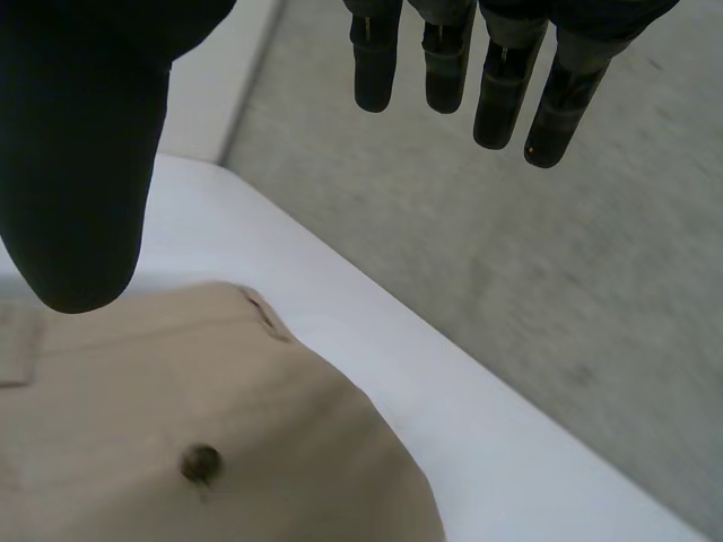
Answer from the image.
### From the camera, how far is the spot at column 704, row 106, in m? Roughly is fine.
0.48 m.

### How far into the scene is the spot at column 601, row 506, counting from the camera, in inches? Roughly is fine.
18 in.

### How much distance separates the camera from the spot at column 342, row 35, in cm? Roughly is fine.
77 cm.

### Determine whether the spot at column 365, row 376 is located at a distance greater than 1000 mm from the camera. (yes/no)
No.

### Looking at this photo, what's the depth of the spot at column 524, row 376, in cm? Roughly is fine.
60 cm.

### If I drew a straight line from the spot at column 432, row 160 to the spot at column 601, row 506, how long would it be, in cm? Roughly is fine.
49 cm.

